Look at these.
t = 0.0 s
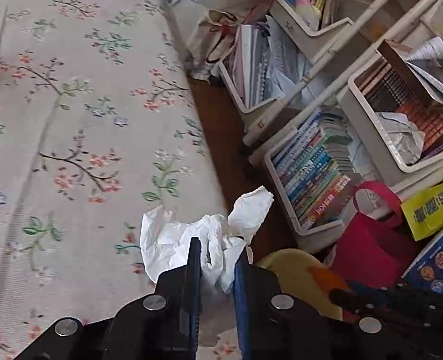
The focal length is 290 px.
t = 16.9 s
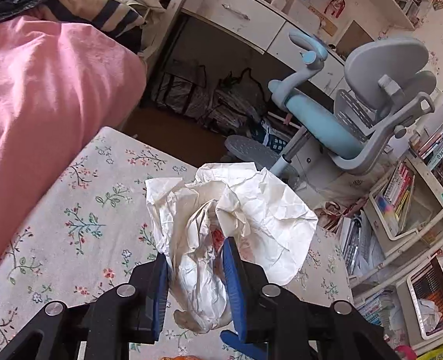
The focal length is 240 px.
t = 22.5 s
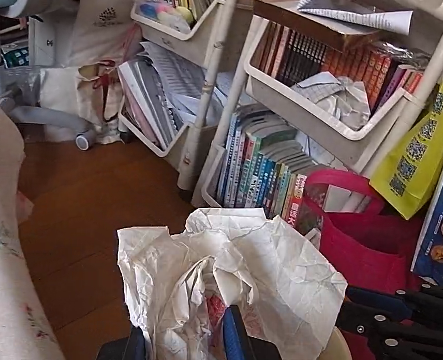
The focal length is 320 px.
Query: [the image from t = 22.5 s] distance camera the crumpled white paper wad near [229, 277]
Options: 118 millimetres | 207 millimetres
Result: 118 millimetres
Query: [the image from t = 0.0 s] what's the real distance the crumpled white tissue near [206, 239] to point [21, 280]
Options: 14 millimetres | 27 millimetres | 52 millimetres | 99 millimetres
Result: 99 millimetres
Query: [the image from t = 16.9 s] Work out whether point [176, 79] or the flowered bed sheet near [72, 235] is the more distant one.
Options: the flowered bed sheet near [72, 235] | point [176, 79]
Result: point [176, 79]
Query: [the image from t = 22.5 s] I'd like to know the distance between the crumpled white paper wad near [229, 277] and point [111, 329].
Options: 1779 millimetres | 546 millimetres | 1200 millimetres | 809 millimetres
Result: 546 millimetres
